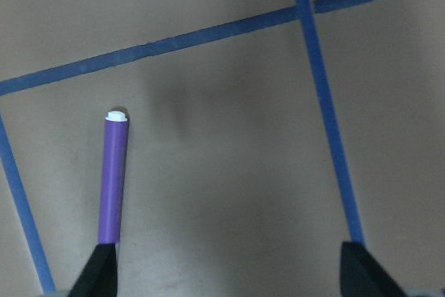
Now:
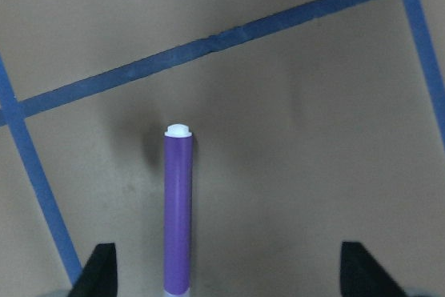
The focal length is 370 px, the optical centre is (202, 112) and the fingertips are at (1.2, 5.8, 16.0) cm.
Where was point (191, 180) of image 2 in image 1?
[125, 156]
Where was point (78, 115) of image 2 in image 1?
[39, 98]
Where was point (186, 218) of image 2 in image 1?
[118, 187]
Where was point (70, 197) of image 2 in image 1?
[28, 163]
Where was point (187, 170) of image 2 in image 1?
[122, 148]
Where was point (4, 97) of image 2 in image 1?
out of view
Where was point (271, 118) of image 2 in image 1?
[194, 111]
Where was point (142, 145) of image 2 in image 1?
[89, 125]
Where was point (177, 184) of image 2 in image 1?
[112, 158]
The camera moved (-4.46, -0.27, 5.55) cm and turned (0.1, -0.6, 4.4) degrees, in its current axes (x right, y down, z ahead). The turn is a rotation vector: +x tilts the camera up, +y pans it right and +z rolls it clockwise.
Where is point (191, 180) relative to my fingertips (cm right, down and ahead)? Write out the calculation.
Same point in image 1: (125, 156)
Lens distortion: small
Without the rotation = (125, 156) rotated by (-0.1, 0.6, -4.4) degrees = (133, 162)
Parallax in x = 133 − 191 = -58 px
Pixels from centre = 133 − 202 = -69 px
Depth = (focal length × move right − pixels from centre × move ahead) ÷ parallax = (370 × (-4.46) − (-69) × 5.55) ÷ (-58) = (-1650.2 − (-382.95)) ÷ (-58) = -1267.25 ÷ (-58) = 21.8 cm
Right of the camera = (x − centre x) × depth ÷ focal length = (191 − 202) × 21.8 ÷ 370 = -0.6 cm
Down from the camera = (y − centre y) × depth ÷ focal length = (180 − 112) × 21.8 ÷ 370 = 4.0 cm
From the fingertips = (right, down, depth) − fingertips = (-0.6, 4.0, 21.8) − (1.2, 5.8, 16.0) = (-1.8, -1.8, 5.8) cm
Between the fingers? no
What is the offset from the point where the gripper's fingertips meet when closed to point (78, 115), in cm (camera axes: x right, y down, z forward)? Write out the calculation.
Same point in image 1: (39, 98)
Lens distortion: small
Without the rotation = (39, 98) rotated by (-0.1, 0.6, -4.4) degrees = (43, 111)
Parallax in x = 43 − 78 = -35 px
Pixels from centre = 43 − 202 = -159 px
Depth = (focal length × move right − pixels from centre × move ahead) ÷ parallax = (370 × (-4.46) − (-159) × 5.55) ÷ (-35) = (-1650.2 − (-882.45)) ÷ (-35) = -767.75 ÷ (-35) = 21.9 cm
Right of the camera = (x − centre x) × depth ÷ focal length = (78 − 202) × 21.9 ÷ 370 = -7.3 cm
Down from the camera = (y − centre y) × depth ÷ focal length = (115 − 112) × 21.9 ÷ 370 = 0.2 cm
From the fingertips = (right, down, depth) − fingertips = (-7.3, 0.2, 21.9) − (1.2, 5.8, 16.0) = (-8.5, -5.6, 5.9) cm
Between the fingers? no
